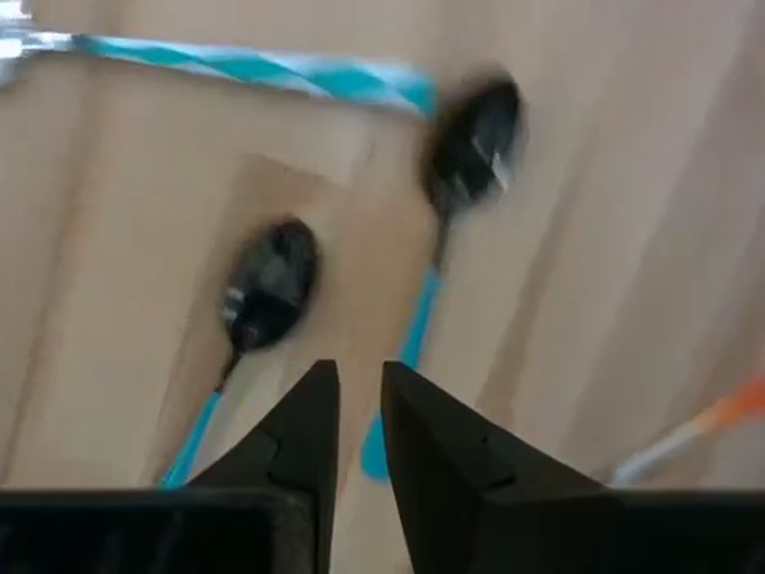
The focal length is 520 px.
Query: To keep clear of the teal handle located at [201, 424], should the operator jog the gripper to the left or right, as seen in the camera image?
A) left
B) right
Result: B) right
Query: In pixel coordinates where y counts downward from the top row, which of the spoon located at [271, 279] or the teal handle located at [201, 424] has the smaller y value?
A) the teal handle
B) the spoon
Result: B) the spoon
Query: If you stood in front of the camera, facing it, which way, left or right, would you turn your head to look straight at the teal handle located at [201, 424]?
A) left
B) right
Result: B) right
